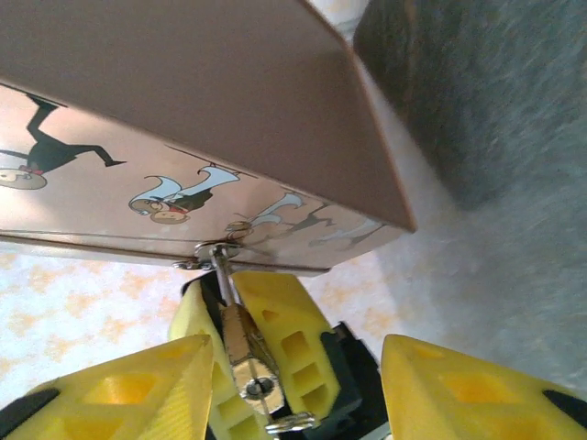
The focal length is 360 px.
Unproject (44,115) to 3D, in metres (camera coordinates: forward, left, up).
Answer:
(0.083, 0.059, 0.024)

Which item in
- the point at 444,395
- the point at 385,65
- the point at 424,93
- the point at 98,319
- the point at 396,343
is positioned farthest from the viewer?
the point at 98,319

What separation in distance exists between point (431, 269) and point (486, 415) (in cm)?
24.5

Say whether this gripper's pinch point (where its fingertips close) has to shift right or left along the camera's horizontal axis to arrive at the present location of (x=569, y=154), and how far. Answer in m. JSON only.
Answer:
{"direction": "right", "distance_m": 0.079}

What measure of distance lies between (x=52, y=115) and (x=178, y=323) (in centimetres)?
8.2

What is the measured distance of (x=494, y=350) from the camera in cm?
21.3

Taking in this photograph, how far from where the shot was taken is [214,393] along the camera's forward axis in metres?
0.122

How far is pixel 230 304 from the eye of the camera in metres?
0.125

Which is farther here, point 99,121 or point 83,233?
point 83,233

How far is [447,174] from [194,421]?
0.557 feet

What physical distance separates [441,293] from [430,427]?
24.2 centimetres

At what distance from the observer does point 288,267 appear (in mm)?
212

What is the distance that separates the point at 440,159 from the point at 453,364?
0.474 ft

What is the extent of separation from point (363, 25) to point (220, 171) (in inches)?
7.46

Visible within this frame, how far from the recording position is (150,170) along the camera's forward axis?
0.108m

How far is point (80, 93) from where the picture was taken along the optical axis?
0.086 m

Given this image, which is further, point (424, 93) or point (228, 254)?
point (424, 93)

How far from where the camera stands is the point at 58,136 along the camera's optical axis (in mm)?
89

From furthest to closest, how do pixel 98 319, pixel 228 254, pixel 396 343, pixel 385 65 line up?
1. pixel 98 319
2. pixel 385 65
3. pixel 228 254
4. pixel 396 343

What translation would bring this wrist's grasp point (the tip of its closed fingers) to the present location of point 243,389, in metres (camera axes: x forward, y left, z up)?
(0.019, 0.017, -0.019)

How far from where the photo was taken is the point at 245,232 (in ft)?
0.516

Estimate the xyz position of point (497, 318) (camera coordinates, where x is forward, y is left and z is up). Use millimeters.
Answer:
(193, -109, -55)

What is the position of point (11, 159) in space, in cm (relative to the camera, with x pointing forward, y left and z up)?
(9.2, 7.4, 1.5)

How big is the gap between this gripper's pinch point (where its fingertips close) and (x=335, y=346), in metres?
0.044

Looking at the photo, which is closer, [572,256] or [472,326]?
[572,256]

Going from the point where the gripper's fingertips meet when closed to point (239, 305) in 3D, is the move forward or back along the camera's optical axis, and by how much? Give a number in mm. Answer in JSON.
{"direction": "forward", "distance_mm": 33}

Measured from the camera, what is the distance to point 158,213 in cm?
12.9
